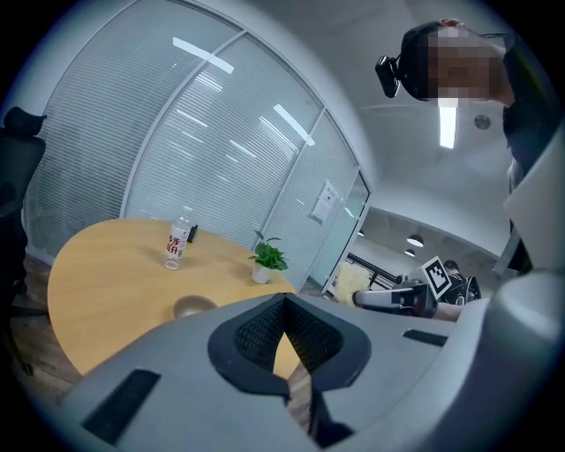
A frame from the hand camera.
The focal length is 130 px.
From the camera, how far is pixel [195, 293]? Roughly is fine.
0.4 m
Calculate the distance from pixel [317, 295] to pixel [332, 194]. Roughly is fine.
1.9 m
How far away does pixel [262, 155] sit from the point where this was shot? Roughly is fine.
1.0 m
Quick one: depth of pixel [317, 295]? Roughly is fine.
2.4 m
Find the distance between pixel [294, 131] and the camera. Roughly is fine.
1.1 m
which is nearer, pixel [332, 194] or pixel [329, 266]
Pixel [332, 194]
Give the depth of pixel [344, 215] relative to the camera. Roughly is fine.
2.1 m
